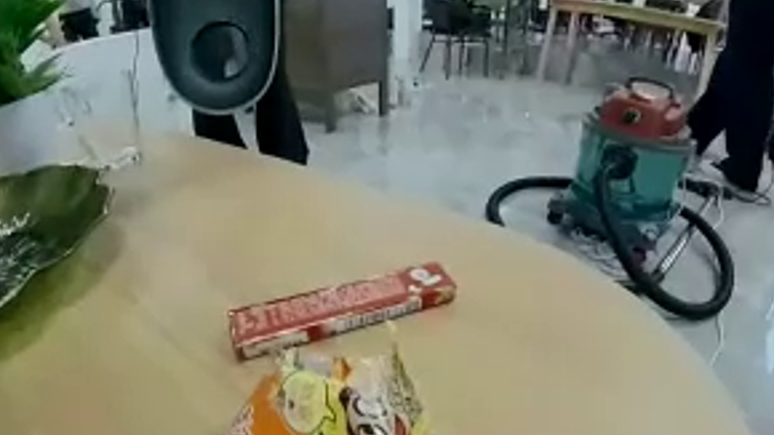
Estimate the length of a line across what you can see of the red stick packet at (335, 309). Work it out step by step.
Real size ≈ 11.9 cm
Edges: (230, 336), (455, 280)
Size in pixels = √((455 − 230)² + (336 − 280)²) = 232 px
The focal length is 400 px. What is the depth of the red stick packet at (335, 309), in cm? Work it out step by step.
Depth = focal length × real size / size in pixels = 400 × 11.9 / 232 = 20.5 cm
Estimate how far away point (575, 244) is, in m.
1.129
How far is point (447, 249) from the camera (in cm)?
26.3
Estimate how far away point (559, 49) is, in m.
3.092
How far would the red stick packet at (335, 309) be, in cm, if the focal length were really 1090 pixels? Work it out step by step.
Depth = focal length × real size / size in pixels = 1090 × 11.9 / 232 = 55.9 cm
